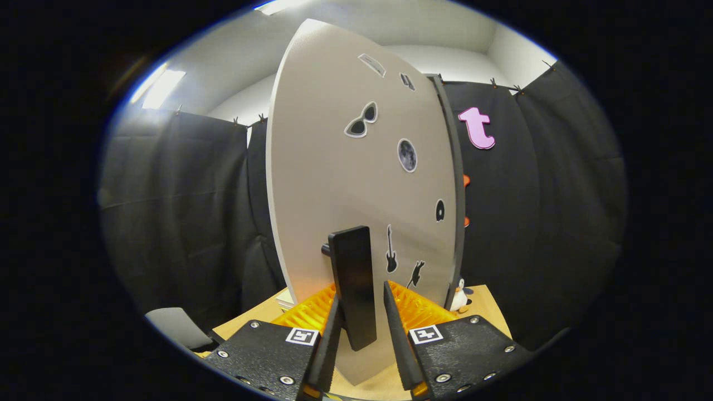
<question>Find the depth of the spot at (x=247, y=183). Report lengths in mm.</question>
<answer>about 1247mm</answer>
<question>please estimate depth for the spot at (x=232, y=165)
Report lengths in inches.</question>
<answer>about 44.9in</answer>
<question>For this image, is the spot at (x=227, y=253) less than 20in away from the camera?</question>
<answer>no</answer>
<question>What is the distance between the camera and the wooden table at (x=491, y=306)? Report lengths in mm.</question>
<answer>about 502mm</answer>
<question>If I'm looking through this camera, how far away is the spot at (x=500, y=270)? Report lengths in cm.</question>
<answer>about 83.0cm</answer>
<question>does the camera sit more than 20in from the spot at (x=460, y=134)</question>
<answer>yes</answer>
